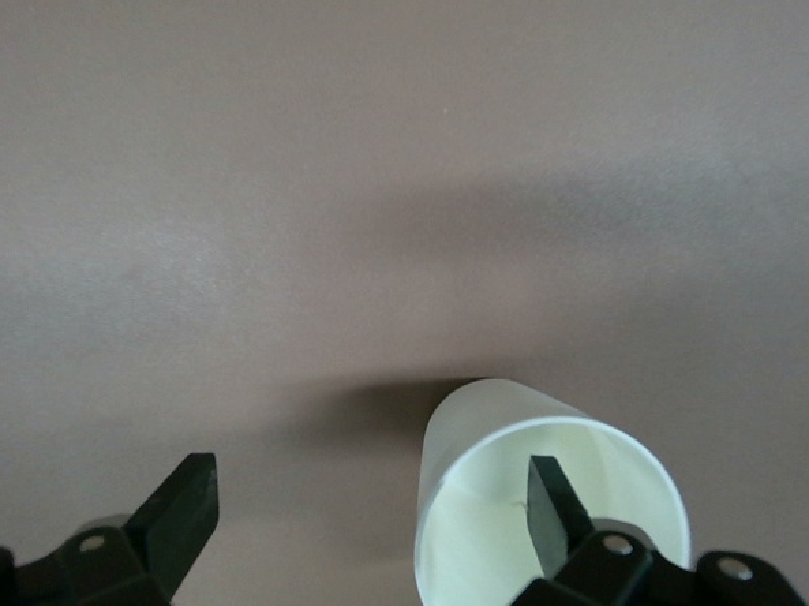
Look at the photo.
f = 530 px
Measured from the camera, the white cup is 19 centimetres away.
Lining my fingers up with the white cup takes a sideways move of 4 centimetres to the right.
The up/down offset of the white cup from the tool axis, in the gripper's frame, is 4 centimetres down.
